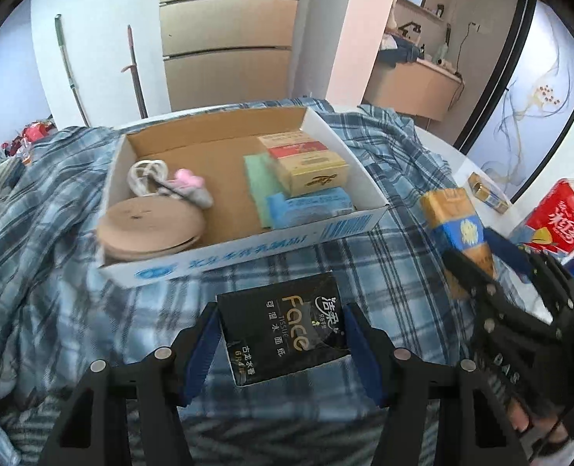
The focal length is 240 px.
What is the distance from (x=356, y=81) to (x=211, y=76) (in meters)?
0.752

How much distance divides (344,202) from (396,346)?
133mm

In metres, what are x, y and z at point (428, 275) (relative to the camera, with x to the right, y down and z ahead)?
(0.144, 0.042, 0.209)

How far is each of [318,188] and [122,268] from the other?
169 mm

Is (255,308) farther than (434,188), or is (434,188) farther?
(434,188)

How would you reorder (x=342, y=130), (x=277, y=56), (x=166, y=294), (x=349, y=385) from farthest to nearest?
(x=277, y=56) → (x=342, y=130) → (x=166, y=294) → (x=349, y=385)

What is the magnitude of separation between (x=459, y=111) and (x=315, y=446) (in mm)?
2086

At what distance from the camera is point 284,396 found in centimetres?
13.5

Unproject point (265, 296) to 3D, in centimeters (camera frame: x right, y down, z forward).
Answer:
(-1.1, 3.2, 11.5)

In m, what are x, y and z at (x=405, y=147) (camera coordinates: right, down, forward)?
(0.157, -0.116, 0.275)

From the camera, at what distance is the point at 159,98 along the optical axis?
45.21 inches

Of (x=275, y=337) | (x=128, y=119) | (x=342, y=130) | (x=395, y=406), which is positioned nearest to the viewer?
(x=395, y=406)

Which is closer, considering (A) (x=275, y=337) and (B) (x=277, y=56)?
(A) (x=275, y=337)

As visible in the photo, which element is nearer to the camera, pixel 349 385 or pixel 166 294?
pixel 349 385

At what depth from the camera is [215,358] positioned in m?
0.147

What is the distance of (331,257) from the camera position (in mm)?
209

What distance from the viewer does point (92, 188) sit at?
0.205 meters

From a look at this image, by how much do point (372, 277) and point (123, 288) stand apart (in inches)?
8.52

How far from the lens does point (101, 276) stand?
0.155m

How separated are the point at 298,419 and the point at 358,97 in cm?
142.3

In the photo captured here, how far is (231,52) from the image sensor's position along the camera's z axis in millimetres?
724

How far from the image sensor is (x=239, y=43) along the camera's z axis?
0.704 metres

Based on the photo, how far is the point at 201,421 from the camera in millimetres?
106
